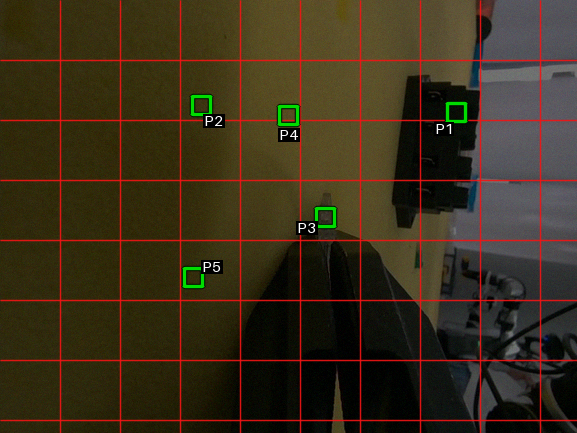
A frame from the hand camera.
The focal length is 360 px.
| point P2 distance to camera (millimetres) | 63 |
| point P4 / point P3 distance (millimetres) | 27 |
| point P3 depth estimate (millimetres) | 90 |
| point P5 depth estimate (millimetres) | 64 |
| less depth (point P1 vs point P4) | point P4 |
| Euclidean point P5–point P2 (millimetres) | 31 |
